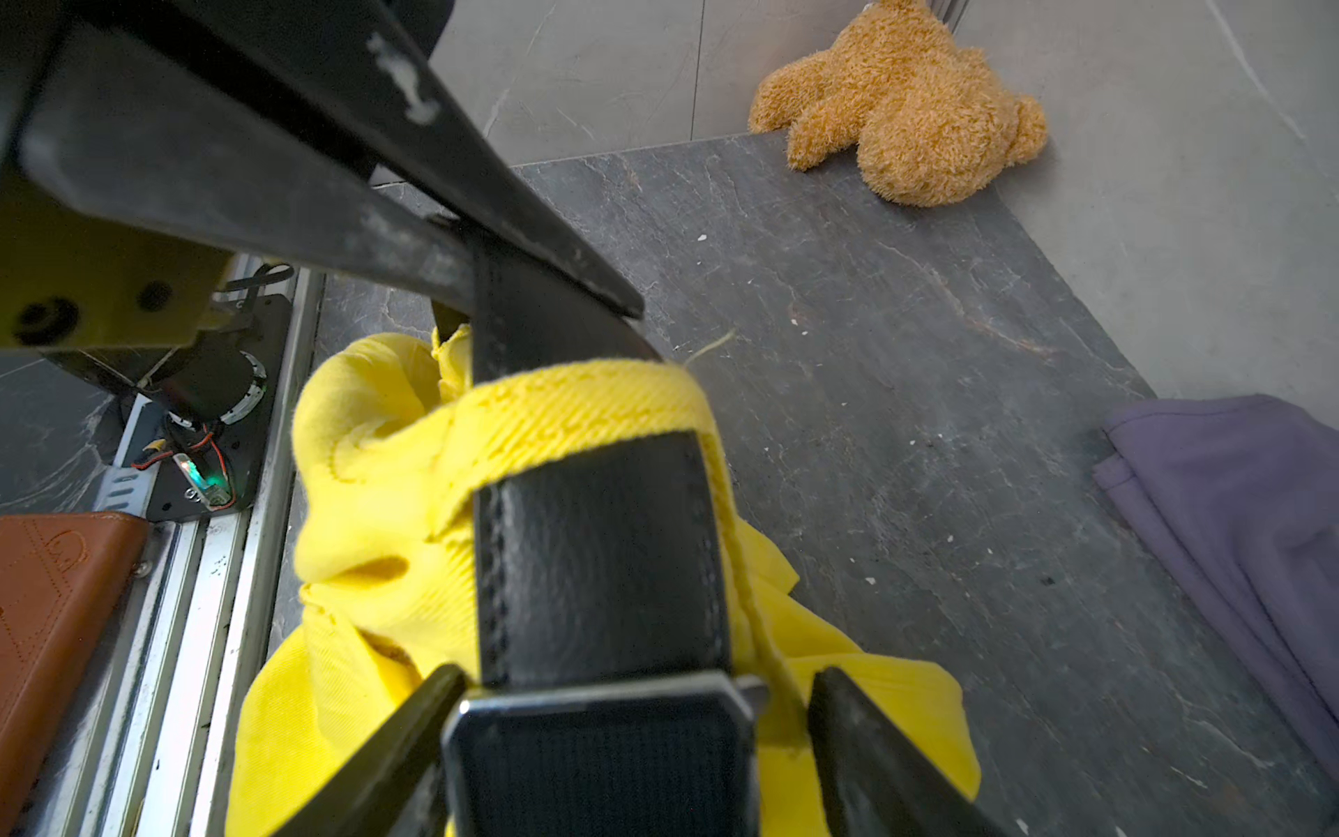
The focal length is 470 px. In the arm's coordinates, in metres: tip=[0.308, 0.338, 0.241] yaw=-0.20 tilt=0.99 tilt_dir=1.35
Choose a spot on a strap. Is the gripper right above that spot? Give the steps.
Strap: at (616, 577)
Spot straight below the gripper: (648, 686)
Error right in the image ~ -0.006 m
Error up in the image ~ 0.010 m
Image right, in the arm's axes = (cos(yaw), sin(yaw)) = (cos(-0.20), sin(-0.20)) = (0.980, -0.199)
Image up, in the arm's axes = (-sin(yaw), cos(yaw)) = (0.199, 0.980)
Move = error right * image right + error up * image up = -0.006 * (0.980, -0.199) + 0.010 * (0.199, 0.980) = (-0.004, 0.011) m
Goal = tip + move = (0.308, 0.338) + (-0.004, 0.011) = (0.304, 0.349) m
Length of the move = sqrt((-0.004)**2 + 0.011**2) = 0.012 m
Lined up (within 0.02 m)? 0.012 < 0.02, so yes
